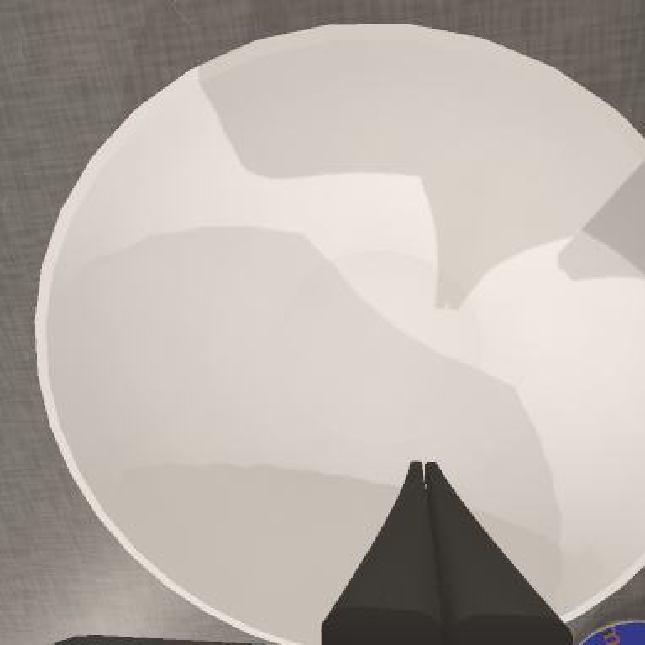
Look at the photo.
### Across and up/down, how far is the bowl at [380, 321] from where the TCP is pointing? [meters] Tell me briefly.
Move 0.014 meters to the left and 0.029 meters up.

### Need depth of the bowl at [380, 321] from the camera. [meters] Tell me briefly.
Its depth is about 0.161 meters.

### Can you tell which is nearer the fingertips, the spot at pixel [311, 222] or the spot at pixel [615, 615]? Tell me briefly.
The spot at pixel [311, 222] sits closer.

